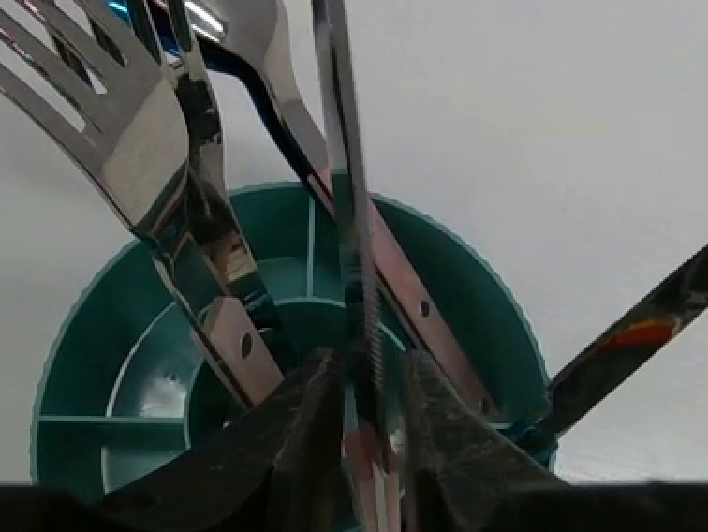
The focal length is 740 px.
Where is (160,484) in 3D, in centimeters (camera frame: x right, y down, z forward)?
(-2.1, 2.4, 8.1)

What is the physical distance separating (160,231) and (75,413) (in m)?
0.096

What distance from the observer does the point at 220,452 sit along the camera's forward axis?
0.301ft

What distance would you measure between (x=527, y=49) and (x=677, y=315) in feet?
0.698

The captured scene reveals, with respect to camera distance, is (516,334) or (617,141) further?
(617,141)

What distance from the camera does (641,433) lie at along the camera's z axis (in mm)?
305

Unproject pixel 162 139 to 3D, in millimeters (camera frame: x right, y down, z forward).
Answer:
(-35, -23, 139)

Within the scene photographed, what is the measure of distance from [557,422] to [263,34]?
0.132 meters

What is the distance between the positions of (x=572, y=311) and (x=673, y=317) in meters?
0.138

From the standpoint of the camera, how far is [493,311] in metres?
0.227

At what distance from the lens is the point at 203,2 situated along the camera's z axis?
191 millimetres

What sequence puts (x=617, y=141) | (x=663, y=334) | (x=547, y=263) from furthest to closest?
(x=617, y=141)
(x=547, y=263)
(x=663, y=334)

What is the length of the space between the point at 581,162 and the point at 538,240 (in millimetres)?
47

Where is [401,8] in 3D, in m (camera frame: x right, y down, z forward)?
(0.024, -0.125, 0.358)

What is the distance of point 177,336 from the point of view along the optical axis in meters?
0.242

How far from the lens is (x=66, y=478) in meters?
0.200

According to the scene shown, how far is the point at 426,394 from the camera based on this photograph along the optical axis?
11.2cm

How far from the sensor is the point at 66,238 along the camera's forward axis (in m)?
0.310

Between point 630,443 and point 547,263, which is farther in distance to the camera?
point 547,263

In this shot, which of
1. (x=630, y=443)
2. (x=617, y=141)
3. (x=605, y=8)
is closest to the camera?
(x=630, y=443)

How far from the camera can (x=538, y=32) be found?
36.2 cm

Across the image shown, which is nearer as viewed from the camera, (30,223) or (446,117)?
(30,223)
